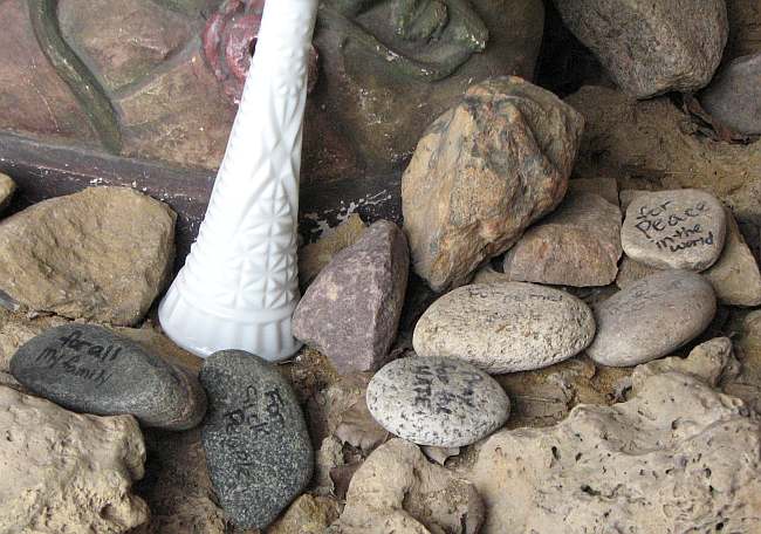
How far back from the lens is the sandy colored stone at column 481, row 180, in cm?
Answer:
It's roughly 79.4 centimeters from the lens.
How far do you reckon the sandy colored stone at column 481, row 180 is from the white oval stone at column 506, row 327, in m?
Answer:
It's about 0.081 meters.
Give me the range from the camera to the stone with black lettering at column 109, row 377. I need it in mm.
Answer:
724 millimeters from the camera.
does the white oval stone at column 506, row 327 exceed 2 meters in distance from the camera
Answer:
No
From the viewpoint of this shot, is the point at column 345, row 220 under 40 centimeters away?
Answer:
No
